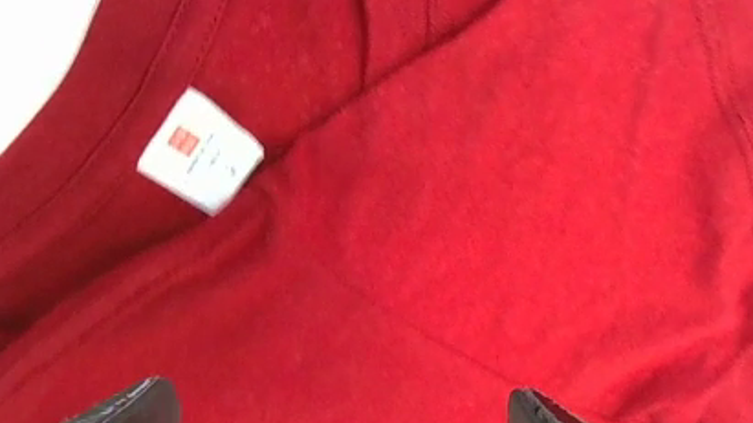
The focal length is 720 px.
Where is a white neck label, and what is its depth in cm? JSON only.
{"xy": [200, 151], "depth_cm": 18.9}
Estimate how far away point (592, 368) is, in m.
0.283
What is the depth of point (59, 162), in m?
0.177
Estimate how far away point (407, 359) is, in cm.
24.4
